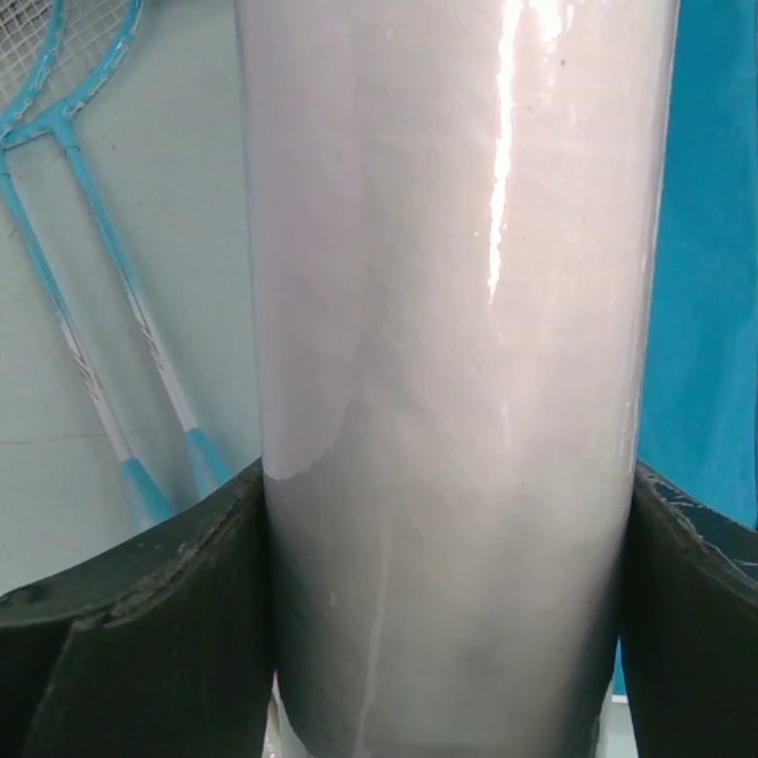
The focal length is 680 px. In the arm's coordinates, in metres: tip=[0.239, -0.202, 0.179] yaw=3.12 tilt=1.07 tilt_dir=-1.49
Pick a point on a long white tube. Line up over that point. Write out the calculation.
Long white tube: pixel (457, 122)
Where the gripper would land: (451, 462)
Gap right in the picture ≈ 0.016 m
Gap up in the picture ≈ 0.034 m
Picture right, in the arm's axes = (cos(yaw), sin(yaw)) = (cos(3.12), sin(3.12)) = (-1.000, 0.022)
Picture up, in the arm's axes = (-sin(yaw), cos(yaw)) = (-0.022, -1.000)
Move = gap right × picture right + gap up × picture up = 0.016 × (-1.000, 0.022) + 0.034 × (-0.022, -1.000) = (-0.017, -0.034) m
Target = tip + move = (0.239, -0.202) + (-0.017, -0.034) = (0.222, -0.236) m
Length of the move = √((-0.017)² + (-0.034)²) = 0.038 m
Lined up already (within 0.02 m)? 0.038 ≥ 0.02, so no
